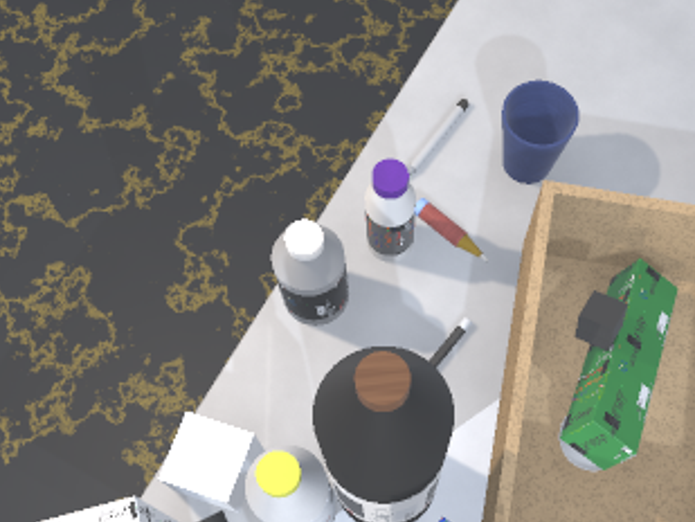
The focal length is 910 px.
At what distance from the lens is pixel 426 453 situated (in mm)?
534

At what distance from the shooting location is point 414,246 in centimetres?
85.6

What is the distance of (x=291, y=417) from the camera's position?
79.6 centimetres

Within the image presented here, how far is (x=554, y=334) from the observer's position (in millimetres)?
812

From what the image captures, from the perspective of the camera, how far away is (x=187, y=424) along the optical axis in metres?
0.74

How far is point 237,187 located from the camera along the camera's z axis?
1659 millimetres

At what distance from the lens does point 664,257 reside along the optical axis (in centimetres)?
80.1

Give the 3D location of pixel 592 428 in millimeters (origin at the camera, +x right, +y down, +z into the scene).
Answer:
(183, 125, 664)

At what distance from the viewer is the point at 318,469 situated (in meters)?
0.65

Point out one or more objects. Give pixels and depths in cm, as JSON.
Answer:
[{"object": "cube", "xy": [601, 320], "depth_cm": 69.7}, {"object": "box", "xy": [621, 372], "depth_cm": 70.0}]

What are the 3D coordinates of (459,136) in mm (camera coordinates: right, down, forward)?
(110, -120, 901)
